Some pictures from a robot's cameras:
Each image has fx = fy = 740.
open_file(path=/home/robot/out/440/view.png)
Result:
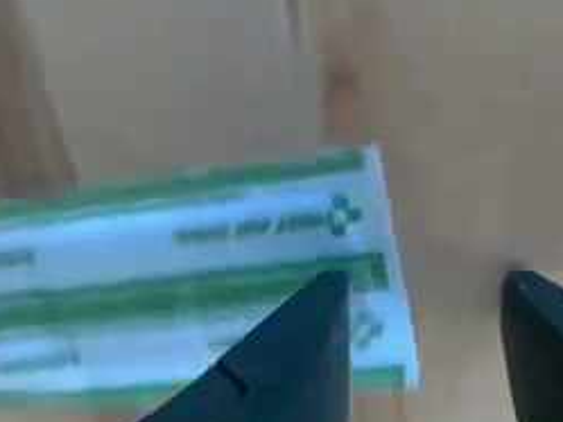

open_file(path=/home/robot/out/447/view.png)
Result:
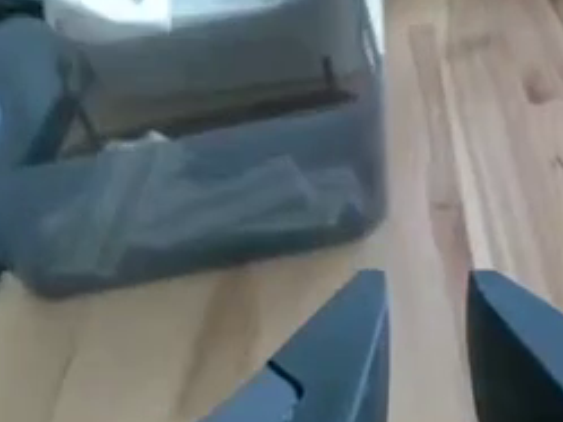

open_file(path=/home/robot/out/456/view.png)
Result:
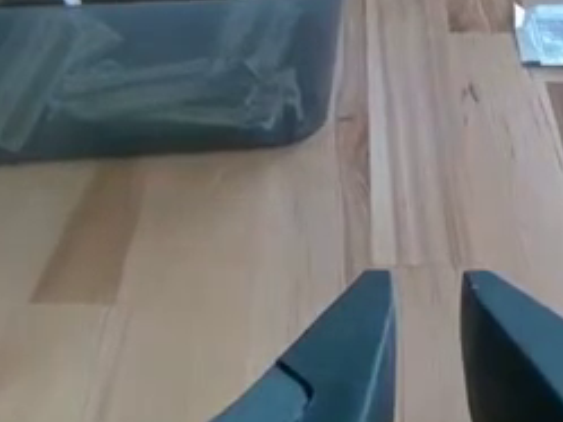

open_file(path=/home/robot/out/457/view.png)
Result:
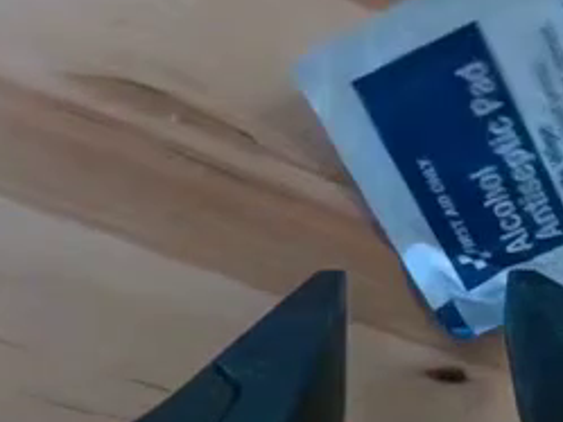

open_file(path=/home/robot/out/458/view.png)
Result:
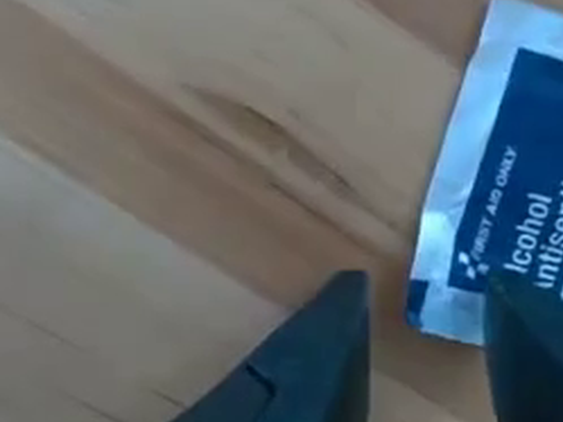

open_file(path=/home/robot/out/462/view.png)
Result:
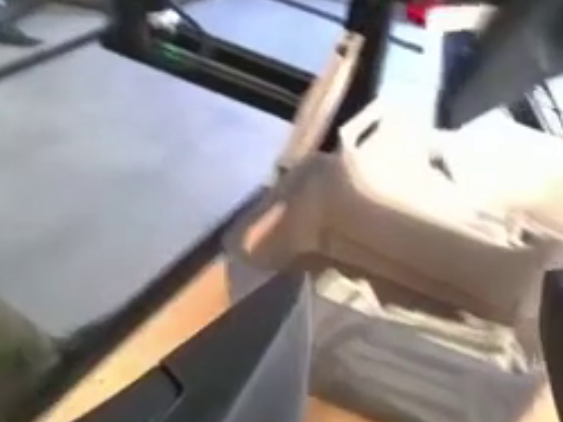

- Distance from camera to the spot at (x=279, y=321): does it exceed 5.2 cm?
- Yep
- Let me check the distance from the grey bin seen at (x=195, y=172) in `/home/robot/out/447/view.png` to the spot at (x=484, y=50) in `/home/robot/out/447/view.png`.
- 21 cm
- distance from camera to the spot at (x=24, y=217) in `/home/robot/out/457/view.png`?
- 11 cm
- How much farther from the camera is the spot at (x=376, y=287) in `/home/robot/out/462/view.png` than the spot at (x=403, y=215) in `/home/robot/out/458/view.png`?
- 40 cm
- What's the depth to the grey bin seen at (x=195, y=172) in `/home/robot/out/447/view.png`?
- 30 cm
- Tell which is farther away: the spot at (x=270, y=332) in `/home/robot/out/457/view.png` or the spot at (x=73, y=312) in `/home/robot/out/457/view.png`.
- The spot at (x=73, y=312) in `/home/robot/out/457/view.png`
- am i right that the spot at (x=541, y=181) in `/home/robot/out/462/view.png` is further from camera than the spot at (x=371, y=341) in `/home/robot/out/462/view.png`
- Yep
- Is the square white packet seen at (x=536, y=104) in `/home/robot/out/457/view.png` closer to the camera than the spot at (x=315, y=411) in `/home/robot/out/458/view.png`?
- Nope
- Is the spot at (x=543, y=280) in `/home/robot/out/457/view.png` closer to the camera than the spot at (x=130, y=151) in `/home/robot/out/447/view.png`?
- Yep
